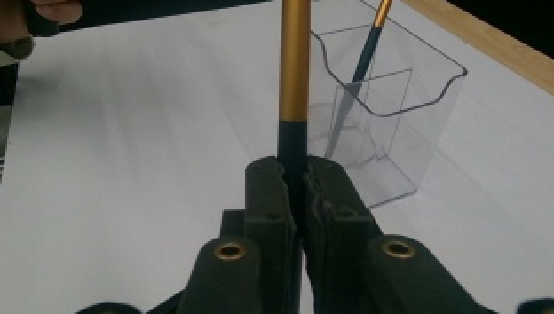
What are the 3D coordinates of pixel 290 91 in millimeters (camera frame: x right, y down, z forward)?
(3, -14, 82)

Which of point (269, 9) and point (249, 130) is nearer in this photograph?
point (249, 130)

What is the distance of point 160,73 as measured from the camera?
406 millimetres

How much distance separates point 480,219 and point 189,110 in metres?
0.26

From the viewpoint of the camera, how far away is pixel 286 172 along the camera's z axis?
87 millimetres

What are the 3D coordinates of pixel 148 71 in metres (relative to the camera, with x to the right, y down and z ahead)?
(-0.138, -0.091, 0.407)

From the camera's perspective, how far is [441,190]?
0.29 meters

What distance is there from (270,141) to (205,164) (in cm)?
6.1

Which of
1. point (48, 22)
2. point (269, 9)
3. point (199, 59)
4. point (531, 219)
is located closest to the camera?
point (531, 219)

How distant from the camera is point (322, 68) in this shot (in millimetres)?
258

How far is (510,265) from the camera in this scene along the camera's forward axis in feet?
0.82

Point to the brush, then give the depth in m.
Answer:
[293,59], 0.080 m

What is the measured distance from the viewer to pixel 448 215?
279 millimetres

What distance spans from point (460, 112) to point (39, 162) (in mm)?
372

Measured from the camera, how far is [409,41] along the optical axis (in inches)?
10.46

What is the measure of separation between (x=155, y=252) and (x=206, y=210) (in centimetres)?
4.7

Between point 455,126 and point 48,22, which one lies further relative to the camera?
point 455,126

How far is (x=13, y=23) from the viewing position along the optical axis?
1.011ft
